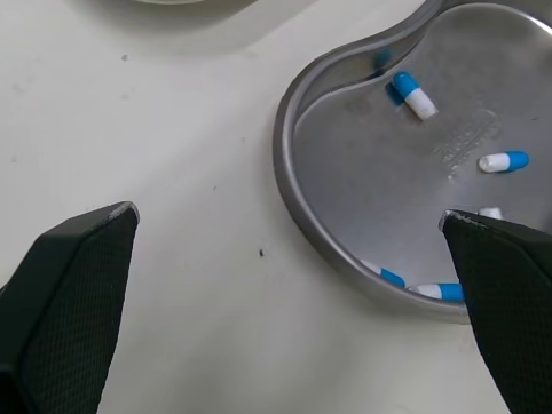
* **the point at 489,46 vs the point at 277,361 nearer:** The point at 277,361.
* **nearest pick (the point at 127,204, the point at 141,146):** The point at 127,204.
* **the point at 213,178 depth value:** 163 mm.
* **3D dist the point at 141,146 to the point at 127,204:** 71 mm.
